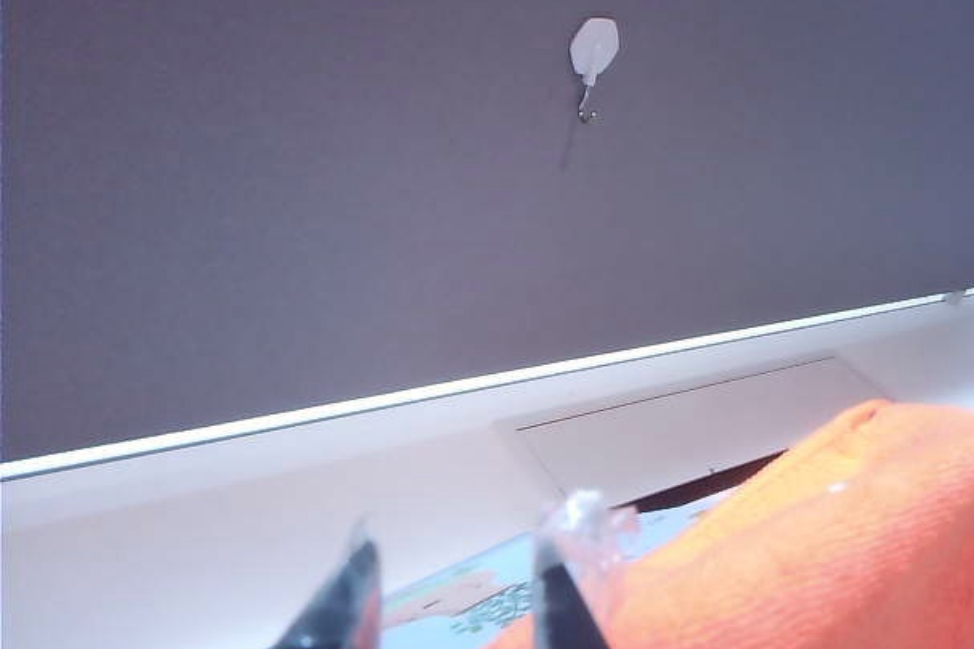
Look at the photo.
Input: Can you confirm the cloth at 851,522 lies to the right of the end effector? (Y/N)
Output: Y.
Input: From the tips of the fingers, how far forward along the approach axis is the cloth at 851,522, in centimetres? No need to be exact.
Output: 5
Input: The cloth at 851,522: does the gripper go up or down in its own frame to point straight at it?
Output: down
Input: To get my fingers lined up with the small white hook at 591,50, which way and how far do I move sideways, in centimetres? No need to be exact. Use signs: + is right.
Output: +4
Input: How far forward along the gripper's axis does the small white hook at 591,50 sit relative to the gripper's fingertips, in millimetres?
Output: 339
